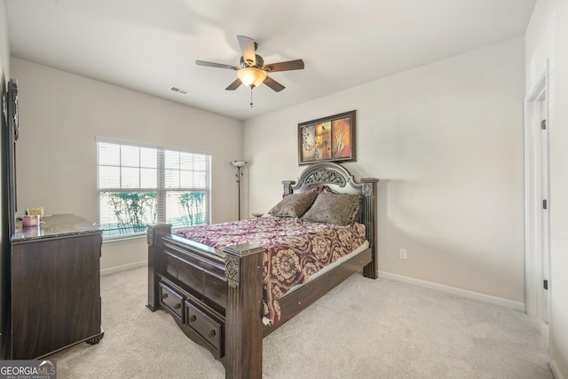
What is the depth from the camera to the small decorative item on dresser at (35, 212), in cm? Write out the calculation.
Opposite edges: (25, 213), (43, 212)
True size across the line of sight ~ 17.9 cm
Size in pixels = sqrt((43 - 25)**2 + (213 - 212)**2) = 18 px
Focal length ~ 230 px
Depth = focal length * true size / size in pixels = 230 * 17.9 / 18 = 228.7 cm
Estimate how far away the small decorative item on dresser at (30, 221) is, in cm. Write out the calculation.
Opposite edges: (21, 221), (39, 221)
True size across the line of sight ~ 15.0 cm
Size in pixels = 39 - 21 = 18 px
Depth = focal length * true size / size in pixels = 230 * 15.0 / 18 = 191.7 cm
